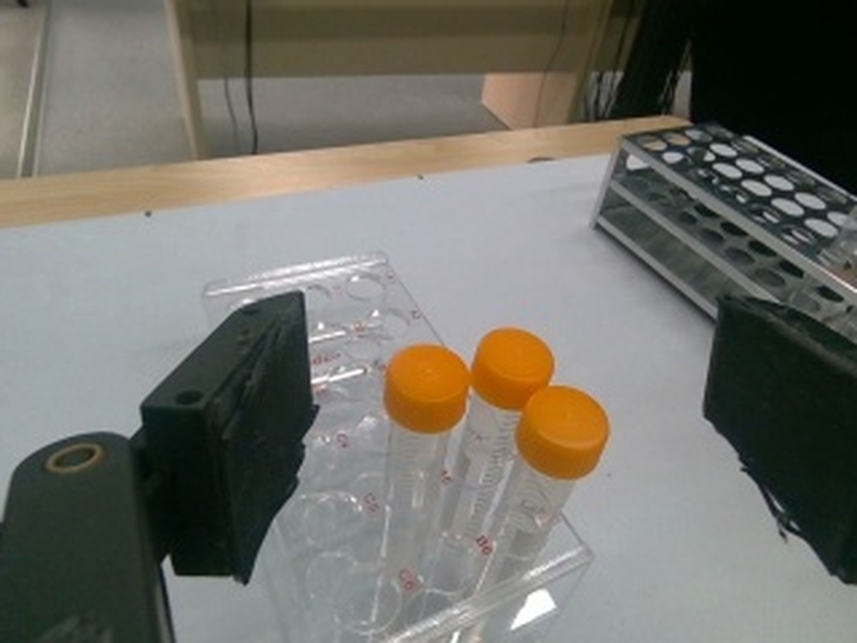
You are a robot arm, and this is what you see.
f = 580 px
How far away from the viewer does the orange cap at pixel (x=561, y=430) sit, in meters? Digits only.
0.134

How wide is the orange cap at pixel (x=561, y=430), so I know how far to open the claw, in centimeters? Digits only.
2.0

